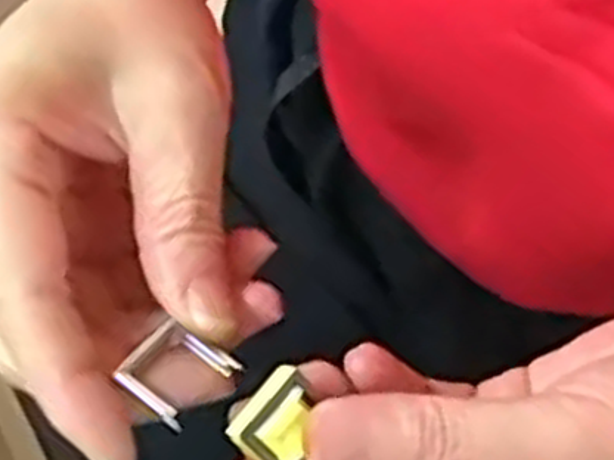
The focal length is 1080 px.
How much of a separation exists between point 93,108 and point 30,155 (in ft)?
0.07

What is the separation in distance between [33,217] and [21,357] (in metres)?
0.03

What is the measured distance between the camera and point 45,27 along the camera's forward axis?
25.5cm

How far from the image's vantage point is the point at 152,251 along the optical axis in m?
0.26

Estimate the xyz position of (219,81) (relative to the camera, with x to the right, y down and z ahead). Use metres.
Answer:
(-0.021, -0.037, 0.273)

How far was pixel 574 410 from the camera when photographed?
0.24 metres

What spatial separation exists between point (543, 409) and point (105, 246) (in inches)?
4.85

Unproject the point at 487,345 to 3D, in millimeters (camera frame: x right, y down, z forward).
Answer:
(74, 47, 436)

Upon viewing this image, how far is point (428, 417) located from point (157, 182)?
0.08 m

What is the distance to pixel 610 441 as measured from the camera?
0.777ft

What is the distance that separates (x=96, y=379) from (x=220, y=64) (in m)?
0.08

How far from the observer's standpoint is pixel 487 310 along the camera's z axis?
1.454 feet

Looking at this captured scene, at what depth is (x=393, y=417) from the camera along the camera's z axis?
0.789 ft

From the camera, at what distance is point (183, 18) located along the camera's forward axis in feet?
0.89

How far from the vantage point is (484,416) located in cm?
24.0

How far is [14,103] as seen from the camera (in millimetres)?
249

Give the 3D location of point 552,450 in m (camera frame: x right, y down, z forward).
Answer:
(0.054, 0.048, 0.237)
